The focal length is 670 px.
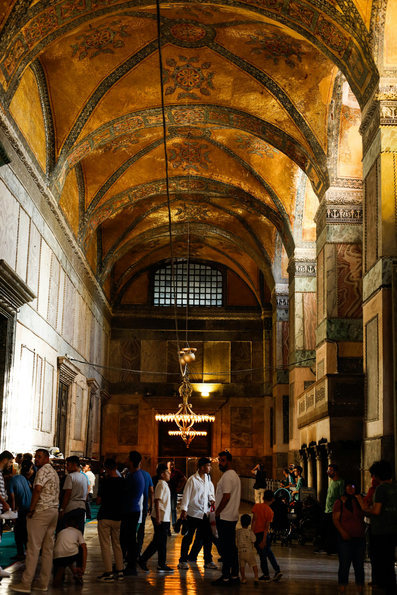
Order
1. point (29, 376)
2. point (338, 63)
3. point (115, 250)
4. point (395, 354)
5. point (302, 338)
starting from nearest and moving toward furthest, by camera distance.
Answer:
point (395, 354) → point (338, 63) → point (29, 376) → point (302, 338) → point (115, 250)

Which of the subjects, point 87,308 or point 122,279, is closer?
point 87,308

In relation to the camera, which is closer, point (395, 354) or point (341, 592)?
point (341, 592)

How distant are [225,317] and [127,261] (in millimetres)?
4563

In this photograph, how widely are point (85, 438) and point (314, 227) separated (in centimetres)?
951

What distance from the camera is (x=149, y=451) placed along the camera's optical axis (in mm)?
25953

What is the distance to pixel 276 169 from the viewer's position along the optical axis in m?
18.0

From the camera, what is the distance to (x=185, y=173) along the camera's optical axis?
19.8 m

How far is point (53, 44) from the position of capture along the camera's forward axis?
12828 mm

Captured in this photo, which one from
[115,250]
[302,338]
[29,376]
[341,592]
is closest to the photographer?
[341,592]

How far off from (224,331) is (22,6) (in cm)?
1800

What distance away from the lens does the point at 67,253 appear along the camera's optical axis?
17812mm

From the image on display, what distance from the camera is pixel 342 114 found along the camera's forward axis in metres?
13.9

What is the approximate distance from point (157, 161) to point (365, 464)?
1132 centimetres

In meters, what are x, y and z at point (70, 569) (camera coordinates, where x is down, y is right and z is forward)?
(2.87, -1.35, 7.10)

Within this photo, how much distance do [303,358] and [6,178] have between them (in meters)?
9.75

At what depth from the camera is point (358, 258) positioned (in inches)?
555

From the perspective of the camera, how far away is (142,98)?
1524 cm

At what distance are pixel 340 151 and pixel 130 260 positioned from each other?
14163 millimetres

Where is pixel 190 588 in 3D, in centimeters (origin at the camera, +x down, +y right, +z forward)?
(281, -8, 650)

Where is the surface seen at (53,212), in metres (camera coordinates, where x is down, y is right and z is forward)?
(-2.00, -3.41, 15.88)

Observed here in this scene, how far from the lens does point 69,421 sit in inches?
712

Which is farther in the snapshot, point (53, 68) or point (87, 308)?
point (87, 308)
